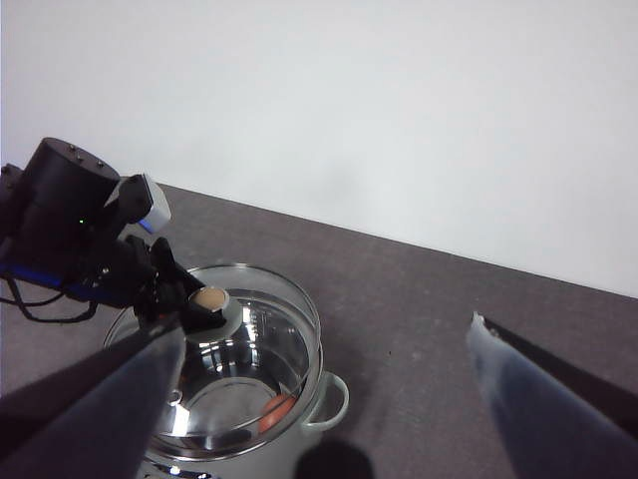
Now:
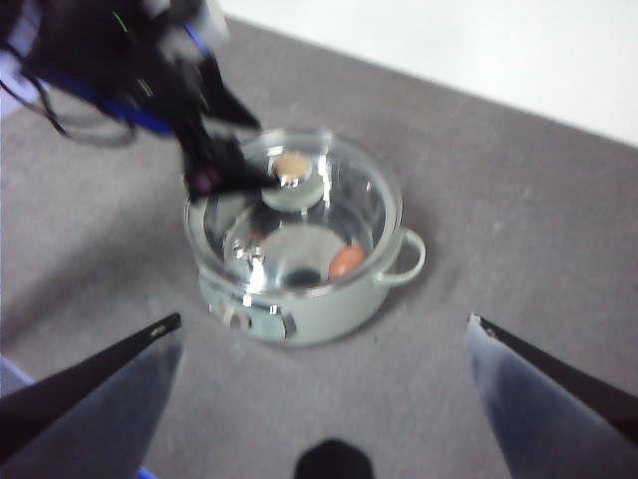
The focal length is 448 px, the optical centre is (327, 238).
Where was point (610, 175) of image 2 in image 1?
[504, 298]
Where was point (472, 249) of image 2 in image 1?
[396, 382]
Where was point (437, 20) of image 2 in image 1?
[340, 180]
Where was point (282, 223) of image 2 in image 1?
[210, 378]
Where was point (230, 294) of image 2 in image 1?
[157, 466]
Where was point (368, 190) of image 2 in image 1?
[292, 333]
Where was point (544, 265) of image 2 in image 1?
[463, 390]
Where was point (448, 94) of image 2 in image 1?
[358, 238]
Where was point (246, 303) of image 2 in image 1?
[174, 472]
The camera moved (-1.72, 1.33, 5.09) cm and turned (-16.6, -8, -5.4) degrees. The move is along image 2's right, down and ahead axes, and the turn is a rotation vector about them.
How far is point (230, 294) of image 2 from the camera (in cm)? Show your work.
In image 1: (157, 466)
Lens distortion: small
Corrected for the turn = (157, 466) rotated by (16.6, 8, 5.4) degrees = (225, 303)
Disparity in y = 303 − 294 = 9 px, too small to triangulate
Depth ≈ 44.8 cm
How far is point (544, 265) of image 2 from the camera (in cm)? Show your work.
In image 1: (463, 390)
Lens distortion: small
Corrected for the turn = (463, 390) rotated by (16.6, 8, 5.4) degrees = (516, 274)
Disparity in x = 516 − 544 = -28 px
Pixels from centre = 516 − 327 = 189 px
Depth = (focal length × move right − pixels from centre × move ahead) / disparity = (448 × (-1.72) − 189 × 5.09) / (-28) = (-770.56 − 962.01) / (-28) = -1732.57 / (-28) = 61.9 cm
